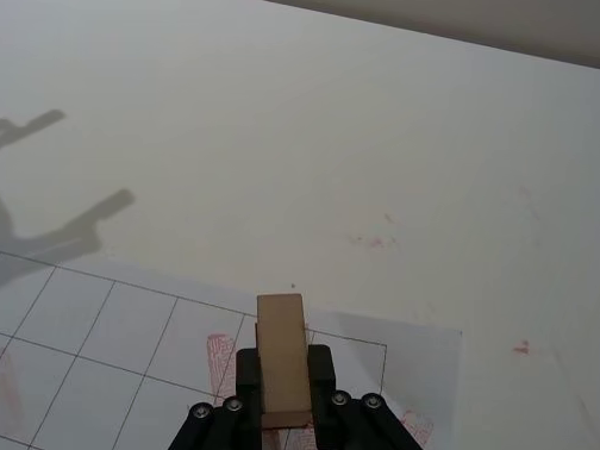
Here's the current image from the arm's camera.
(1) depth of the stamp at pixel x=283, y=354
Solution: 16.3 centimeters
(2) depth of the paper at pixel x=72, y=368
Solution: 19.5 centimeters
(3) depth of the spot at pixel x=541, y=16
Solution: 32.8 centimeters
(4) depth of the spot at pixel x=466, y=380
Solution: 19.9 centimeters
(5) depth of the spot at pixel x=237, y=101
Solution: 27.8 centimeters
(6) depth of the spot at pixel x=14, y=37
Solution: 30.1 centimeters
